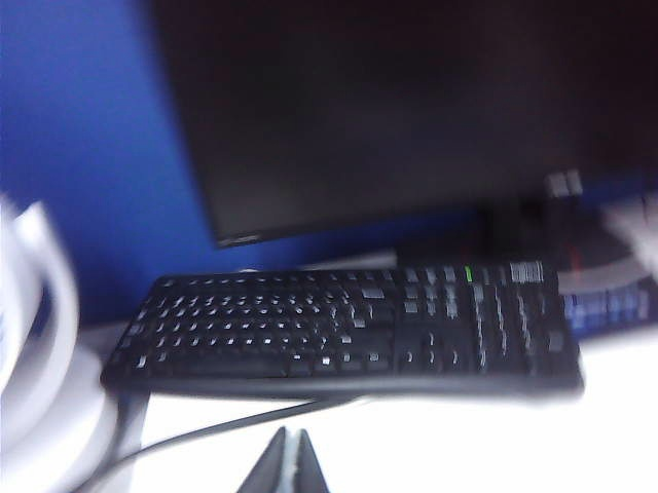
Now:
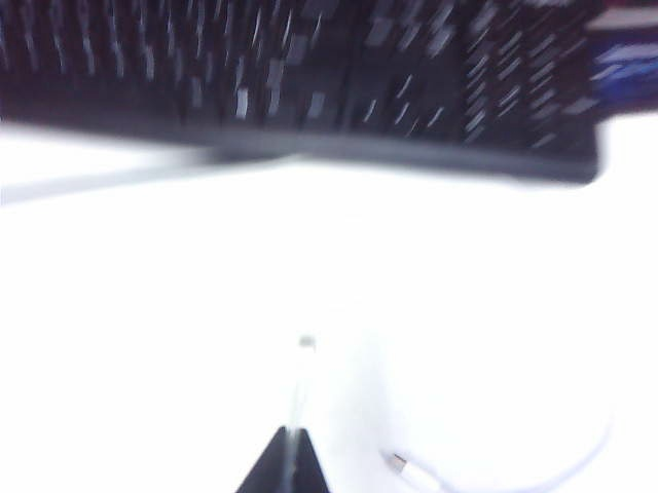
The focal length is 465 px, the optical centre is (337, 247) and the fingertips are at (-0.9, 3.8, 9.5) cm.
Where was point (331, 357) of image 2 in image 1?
out of view
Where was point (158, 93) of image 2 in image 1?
[272, 366]
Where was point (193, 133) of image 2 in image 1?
[294, 388]
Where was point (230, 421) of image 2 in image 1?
out of view
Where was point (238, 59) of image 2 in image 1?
[321, 337]
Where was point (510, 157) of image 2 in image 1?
[515, 380]
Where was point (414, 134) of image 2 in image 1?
[443, 371]
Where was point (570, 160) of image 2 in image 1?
[560, 379]
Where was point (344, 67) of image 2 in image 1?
[390, 333]
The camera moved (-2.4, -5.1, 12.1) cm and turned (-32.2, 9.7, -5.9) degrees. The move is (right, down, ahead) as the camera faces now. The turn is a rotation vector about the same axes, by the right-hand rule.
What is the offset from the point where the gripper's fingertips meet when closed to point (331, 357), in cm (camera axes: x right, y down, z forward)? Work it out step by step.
Same point in image 1: out of view, so can't triangulate
Estimated depth: about 25.1 cm
Right of the camera = (x - centre x) * depth / focal length = (331 - 337) * 25.1 / 465 = -0.3 cm
Down from the camera = (y - centre y) * depth / focal length = (357 - 247) * 25.1 / 465 = 5.9 cm
From the fingertips = (right, down, depth) - fingertips = (-0.3, 5.9, 25.1) - (-0.9, 3.8, 9.5) = (0.6, 2.1, 15.6) cm
If I closed now, would that point be between the fingertips? no
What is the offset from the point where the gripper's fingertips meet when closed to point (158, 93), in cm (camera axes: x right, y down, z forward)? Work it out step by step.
Same point in image 1: (272, 366)
Lens distortion: small, but there's too little parallax to triangulate reliably
Estimated depth: about 27.9 cm
Right of the camera = (x - centre x) * depth / focal length = (158 - 337) * 27.9 / 465 = -10.7 cm
Down from the camera = (y - centre y) * depth / focal length = (93 - 247) * 27.9 / 465 = -9.2 cm
From the fingertips = (right, down, depth) - fingertips = (-10.7, -9.2, 27.9) - (-0.9, 3.8, 9.5) = (-9.8, -13.0, 18.4) cm
If I closed now, would that point be between the fingertips? no
